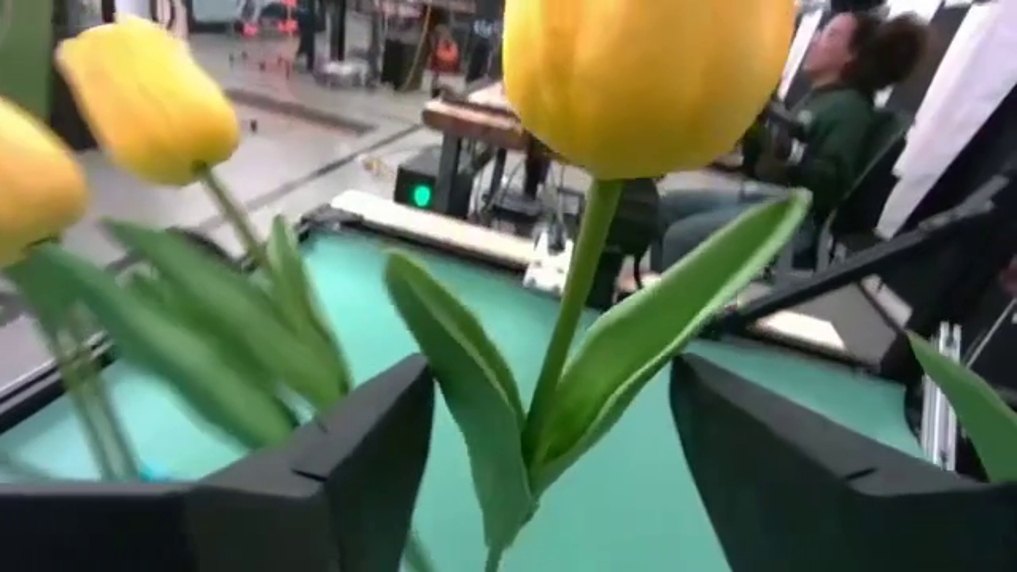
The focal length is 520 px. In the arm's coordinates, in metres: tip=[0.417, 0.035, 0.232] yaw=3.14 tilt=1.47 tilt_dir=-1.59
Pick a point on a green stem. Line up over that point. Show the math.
Green stem: at (606, 189)
Where the gripper would land: (552, 403)
Error right in the picture ≈ -0.002 m
Error up in the picture ≈ -0.002 m
Picture right, in the arm's axes = (cos(yaw), sin(yaw)) = (cos(3.14), sin(3.14)) = (-1.000, 0.002)
Picture up, in the arm's axes = (-sin(yaw), cos(yaw)) = (-0.002, -1.000)
Move = error right × picture right + error up × picture up = -0.002 × (-1.000, 0.002) + (-0.002) × (-0.002, -1.000) = (0.002, 0.002) m
Goal = tip + move = (0.417, 0.035) + (0.002, 0.002) = (0.419, 0.037) m
Distance to move = √(0.002² + 0.002²) = 0.003 m
Lined up before moving (within 0.02 m)? 0.003 < 0.02, so yes
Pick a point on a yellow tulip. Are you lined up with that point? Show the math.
Yellow tulip: at (644, 77)
Where the gripper would land: (552, 403)
Error right in the picture ≈ -0.003 m
Error up in the picture ≈ -0.013 m (as if seen from straight overhead; perspective puts the point's pixel above the landing spot)
Picture right, in the arm's axes = (cos(yaw), sin(yaw)) = (cos(3.14), sin(3.14)) = (-1.000, 0.002)
Picture up, in the arm's axes = (-sin(yaw), cos(yaw)) = (-0.002, -1.000)
Move = error right × picture right + error up × picture up = -0.003 × (-1.000, 0.002) + (-0.013) × (-0.002, -1.000) = (0.003, 0.013) m
Goal = tip + move = (0.417, 0.035) + (0.003, 0.013) = (0.420, 0.048) m
Distance to move = √(0.003² + 0.013²) = 0.013 m
Lined up (within 0.02 m)? 0.013 < 0.02, so yes
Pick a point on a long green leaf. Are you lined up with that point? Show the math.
Long green leaf: at (644, 331)
Where the gripper would land: (552, 403)
Error right in the picture ≈ 0.016 m
Error up in the picture ≈ 0.004 m
Picture right, in the arm's axes = (cos(yaw), sin(yaw)) = (cos(3.14), sin(3.14)) = (-1.000, 0.002)
Picture up, in the arm's axes = (-sin(yaw), cos(yaw)) = (-0.002, -1.000)
Move = error right × picture right + error up × picture up = 0.016 × (-1.000, 0.002) + 0.004 × (-0.002, -1.000) = (-0.016, -0.004) m
Goal = tip + move = (0.417, 0.035) + (-0.016, -0.004) = (0.401, 0.031) m
Distance to move = √((-0.016)² + (-0.004)²) = 0.016 m
Lined up (within 0.02 m)? 0.016 < 0.02, so yes
